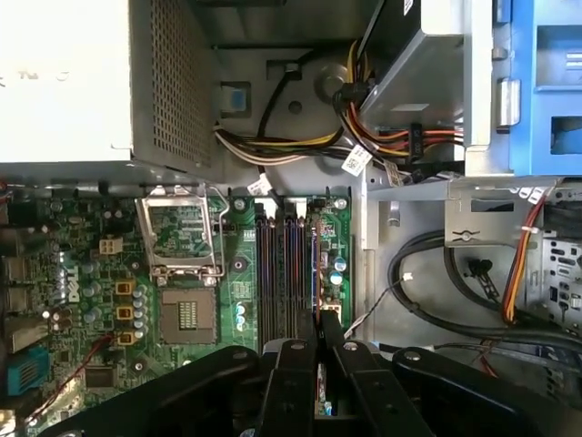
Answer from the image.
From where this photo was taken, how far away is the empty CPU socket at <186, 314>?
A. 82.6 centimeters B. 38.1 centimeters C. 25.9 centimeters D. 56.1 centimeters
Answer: C.
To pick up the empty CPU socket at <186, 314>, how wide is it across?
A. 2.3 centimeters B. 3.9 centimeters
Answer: B.
